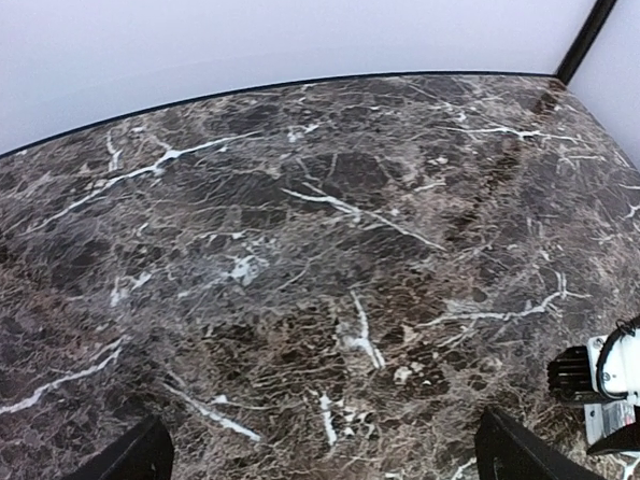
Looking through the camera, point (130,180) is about 35.1 centimeters away.
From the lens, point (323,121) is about 42.7 centimeters away.
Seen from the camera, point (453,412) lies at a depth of 26.8 centimeters.
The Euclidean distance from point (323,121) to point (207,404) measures 33.0 centimeters.
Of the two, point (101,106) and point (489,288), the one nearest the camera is point (489,288).
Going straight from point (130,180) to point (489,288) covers 38.2 centimeters.
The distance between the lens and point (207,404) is 25.1 centimeters.
